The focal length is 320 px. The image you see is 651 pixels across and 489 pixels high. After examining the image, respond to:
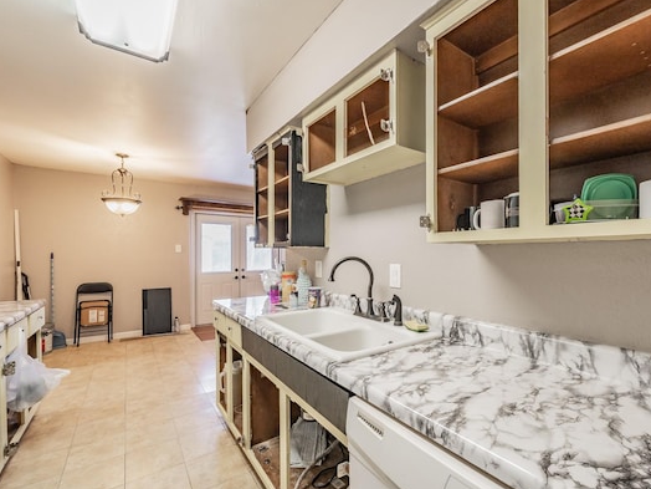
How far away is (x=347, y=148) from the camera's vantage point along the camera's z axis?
1563 millimetres

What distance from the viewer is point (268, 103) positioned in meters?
2.29

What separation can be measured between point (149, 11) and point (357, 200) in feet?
4.32

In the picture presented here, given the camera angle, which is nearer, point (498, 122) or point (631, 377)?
point (631, 377)

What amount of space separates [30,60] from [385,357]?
259cm

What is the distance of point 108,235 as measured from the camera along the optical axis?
4.73 metres

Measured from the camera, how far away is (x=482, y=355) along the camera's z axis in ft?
3.63

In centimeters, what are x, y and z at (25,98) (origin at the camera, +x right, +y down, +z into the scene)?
(-220, -107, 246)

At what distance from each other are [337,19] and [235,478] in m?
2.43

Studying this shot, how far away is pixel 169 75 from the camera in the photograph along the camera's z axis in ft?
7.01

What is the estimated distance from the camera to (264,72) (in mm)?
2141

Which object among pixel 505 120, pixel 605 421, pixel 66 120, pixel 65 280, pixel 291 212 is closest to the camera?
pixel 605 421

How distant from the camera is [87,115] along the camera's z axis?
107 inches

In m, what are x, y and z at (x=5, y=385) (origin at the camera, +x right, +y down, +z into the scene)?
(-1.82, 0.80, 1.87)

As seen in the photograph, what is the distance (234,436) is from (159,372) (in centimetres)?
172

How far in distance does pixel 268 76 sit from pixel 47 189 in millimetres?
3961

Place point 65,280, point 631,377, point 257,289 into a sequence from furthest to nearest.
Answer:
point 257,289
point 65,280
point 631,377

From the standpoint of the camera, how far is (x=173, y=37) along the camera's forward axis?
5.85 ft

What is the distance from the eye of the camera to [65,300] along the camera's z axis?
4464 millimetres

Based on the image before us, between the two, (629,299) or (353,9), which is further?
(353,9)

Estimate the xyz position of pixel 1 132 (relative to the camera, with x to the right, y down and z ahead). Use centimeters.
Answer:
(-302, -104, 312)

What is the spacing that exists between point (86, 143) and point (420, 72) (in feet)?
11.5

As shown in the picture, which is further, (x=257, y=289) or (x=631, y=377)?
(x=257, y=289)
